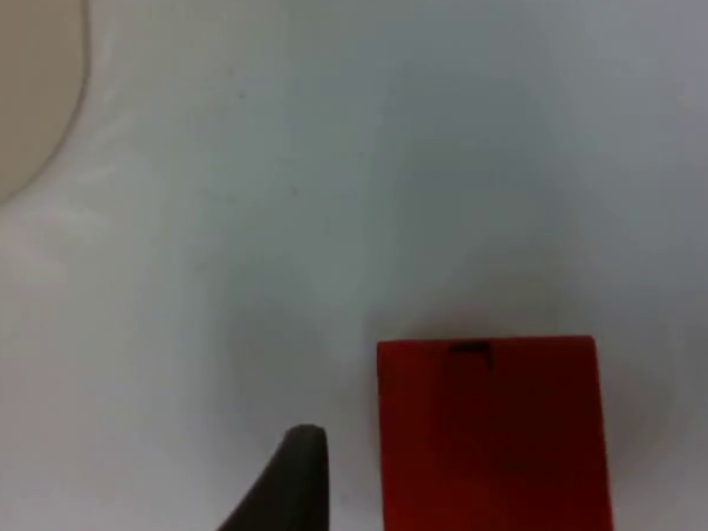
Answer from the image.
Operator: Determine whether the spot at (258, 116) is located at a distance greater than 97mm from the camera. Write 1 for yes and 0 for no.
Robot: 1
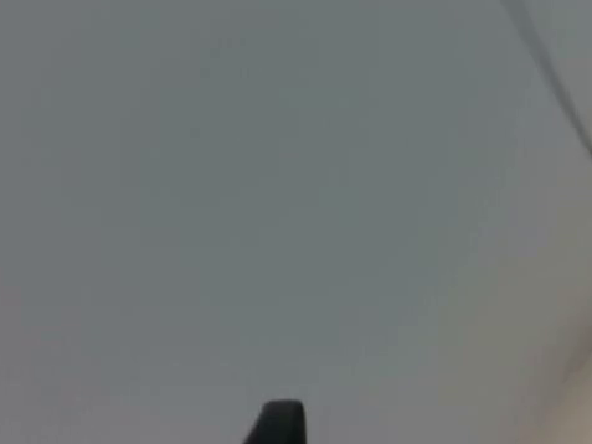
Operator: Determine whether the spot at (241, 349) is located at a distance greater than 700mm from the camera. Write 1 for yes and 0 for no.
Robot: 0
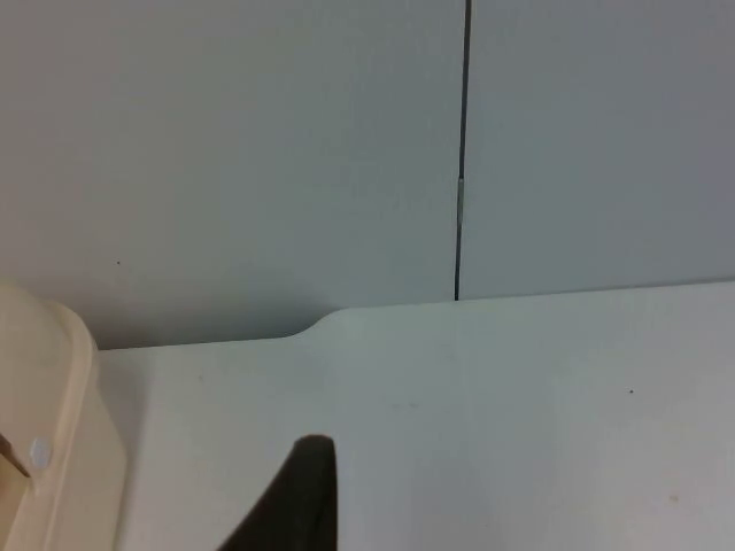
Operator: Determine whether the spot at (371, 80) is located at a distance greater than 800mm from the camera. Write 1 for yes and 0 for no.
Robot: 0
